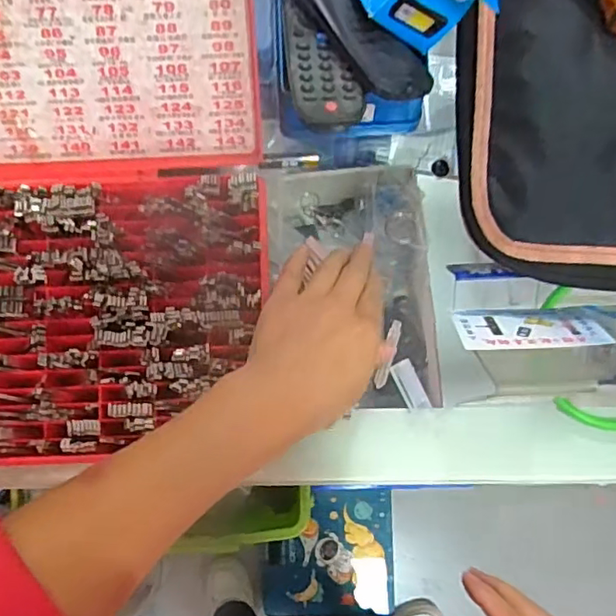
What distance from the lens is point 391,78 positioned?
388 millimetres

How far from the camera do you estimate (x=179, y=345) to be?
0.363m

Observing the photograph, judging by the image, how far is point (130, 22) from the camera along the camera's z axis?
38.3 centimetres

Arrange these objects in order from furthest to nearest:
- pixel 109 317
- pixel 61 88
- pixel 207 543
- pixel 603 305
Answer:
pixel 207 543 → pixel 603 305 → pixel 61 88 → pixel 109 317

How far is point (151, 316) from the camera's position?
0.356m

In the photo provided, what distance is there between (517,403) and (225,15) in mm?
307

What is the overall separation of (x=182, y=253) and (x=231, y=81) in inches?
4.47

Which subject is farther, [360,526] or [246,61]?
[360,526]

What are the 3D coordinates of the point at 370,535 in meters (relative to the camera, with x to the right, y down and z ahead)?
(0.131, 0.489, 1.154)

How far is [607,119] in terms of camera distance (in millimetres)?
396

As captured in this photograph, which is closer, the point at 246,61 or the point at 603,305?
the point at 246,61

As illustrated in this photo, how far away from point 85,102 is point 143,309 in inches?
5.70

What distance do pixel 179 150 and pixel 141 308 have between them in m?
0.119

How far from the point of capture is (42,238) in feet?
1.233

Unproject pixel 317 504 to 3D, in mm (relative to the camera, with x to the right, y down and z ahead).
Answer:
(19, 424, 1162)

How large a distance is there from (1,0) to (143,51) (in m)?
0.084

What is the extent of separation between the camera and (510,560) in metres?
1.213

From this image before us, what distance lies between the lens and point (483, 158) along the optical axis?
0.395 metres

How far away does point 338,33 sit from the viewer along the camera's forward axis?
1.309ft

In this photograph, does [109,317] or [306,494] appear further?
[306,494]

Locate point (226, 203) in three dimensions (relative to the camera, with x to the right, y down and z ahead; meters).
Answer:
(-0.054, -0.062, 0.389)

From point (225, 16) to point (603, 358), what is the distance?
54.0cm

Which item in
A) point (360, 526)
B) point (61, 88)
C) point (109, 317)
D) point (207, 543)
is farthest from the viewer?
point (360, 526)
